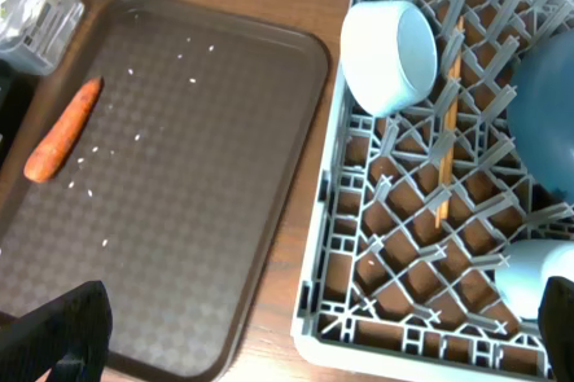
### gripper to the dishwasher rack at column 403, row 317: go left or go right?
Right

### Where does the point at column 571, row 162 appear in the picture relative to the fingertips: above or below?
Above

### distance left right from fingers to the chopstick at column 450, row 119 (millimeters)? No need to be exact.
Right: 131 mm

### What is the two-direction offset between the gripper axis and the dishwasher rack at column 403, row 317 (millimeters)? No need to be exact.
Right: 75 mm and down: 243 mm

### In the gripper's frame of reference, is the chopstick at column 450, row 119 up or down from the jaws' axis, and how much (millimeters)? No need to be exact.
Down: 76 mm

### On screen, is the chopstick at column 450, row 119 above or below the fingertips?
Above

